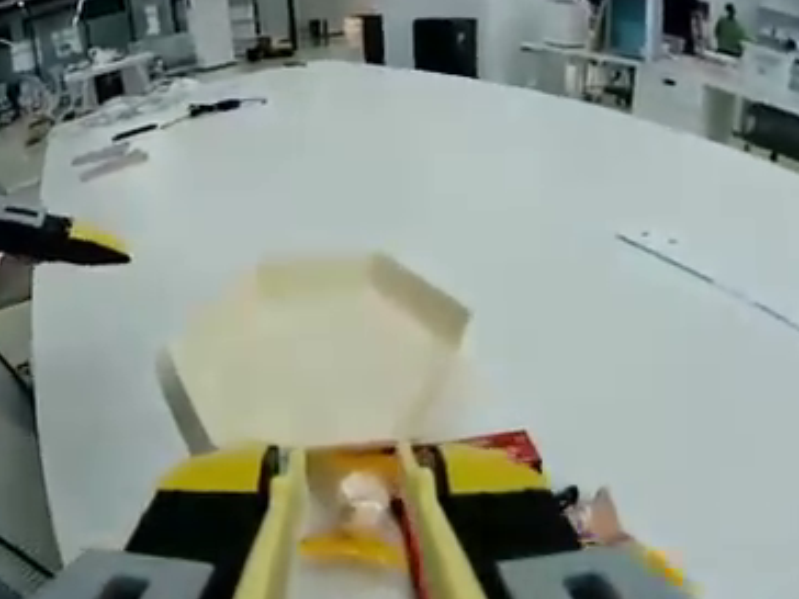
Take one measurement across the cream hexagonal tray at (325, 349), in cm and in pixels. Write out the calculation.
True size ~ 20.8 cm
Edges: (169, 360), (459, 343)
Size in the image = sqrt((459 - 169)**2 + (360 - 343)**2) = 290 px
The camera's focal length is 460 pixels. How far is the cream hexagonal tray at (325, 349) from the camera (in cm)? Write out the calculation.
Distance = focal length * true size / size in the image = 460 * 20.8 / 290 = 33.0 cm
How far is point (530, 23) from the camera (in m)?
2.737
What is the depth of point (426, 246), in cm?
47.2
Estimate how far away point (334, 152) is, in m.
0.752
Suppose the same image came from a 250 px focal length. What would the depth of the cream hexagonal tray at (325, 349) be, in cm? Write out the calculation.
Distance = focal length * true size / size in the image = 250 * 20.8 / 290 = 17.9 cm
